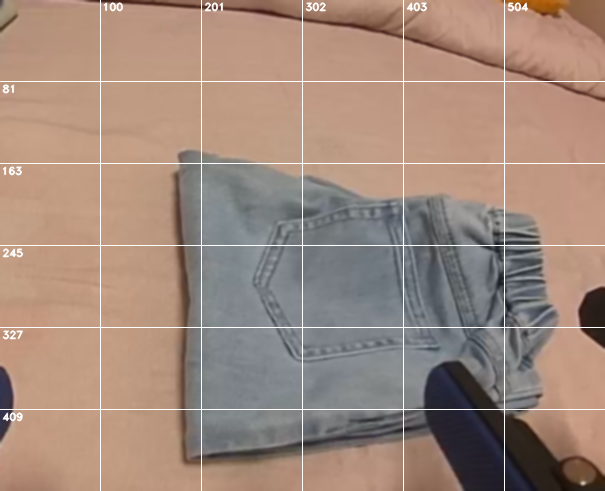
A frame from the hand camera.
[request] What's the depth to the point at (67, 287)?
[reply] From where the picture was taken, the point at (67, 287) is about 11.0 inches away.
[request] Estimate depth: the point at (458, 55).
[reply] As far as I can tell, the point at (458, 55) is 28.7 inches from the camera.
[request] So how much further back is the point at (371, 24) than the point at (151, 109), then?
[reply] The point at (371, 24) is more remote from the camera than the point at (151, 109) by 10.0 inches.
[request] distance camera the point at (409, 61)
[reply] Looking through the camera, the point at (409, 61) is about 25.5 inches away.
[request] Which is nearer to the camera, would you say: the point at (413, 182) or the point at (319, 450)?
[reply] Between the point at (413, 182) and the point at (319, 450), the one that comes first in depth is the point at (319, 450).
